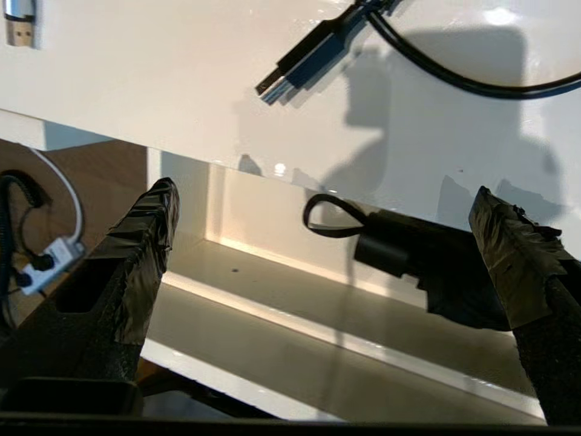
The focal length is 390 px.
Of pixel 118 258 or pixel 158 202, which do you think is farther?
pixel 158 202

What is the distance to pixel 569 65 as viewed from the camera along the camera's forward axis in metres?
0.13

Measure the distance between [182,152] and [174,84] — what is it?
0.108 feet

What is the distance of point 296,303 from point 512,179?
0.18 metres

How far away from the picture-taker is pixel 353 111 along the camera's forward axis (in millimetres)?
163

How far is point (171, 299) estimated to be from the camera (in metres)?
0.29

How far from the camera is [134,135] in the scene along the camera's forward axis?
20.4 centimetres

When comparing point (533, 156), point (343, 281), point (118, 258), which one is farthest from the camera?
point (343, 281)

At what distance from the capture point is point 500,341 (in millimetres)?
267

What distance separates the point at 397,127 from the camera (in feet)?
0.52

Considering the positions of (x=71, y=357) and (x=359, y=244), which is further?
(x=359, y=244)

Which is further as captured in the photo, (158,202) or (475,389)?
(475,389)

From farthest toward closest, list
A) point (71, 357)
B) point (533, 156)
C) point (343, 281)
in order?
point (343, 281)
point (533, 156)
point (71, 357)

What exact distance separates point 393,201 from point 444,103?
4.4 centimetres

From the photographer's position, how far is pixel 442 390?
238mm

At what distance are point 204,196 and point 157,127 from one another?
13.3cm

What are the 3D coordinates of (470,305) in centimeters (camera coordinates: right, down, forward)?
(11.4, 5.6, 24.7)

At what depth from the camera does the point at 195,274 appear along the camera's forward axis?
0.991 feet

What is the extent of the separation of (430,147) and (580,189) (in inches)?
2.15

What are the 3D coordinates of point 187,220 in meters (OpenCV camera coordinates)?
(-0.086, 0.002, 0.328)

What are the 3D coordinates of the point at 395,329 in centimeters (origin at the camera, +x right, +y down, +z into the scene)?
(7.2, 7.7, 26.8)

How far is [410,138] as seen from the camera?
157 mm

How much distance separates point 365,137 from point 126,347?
0.399ft
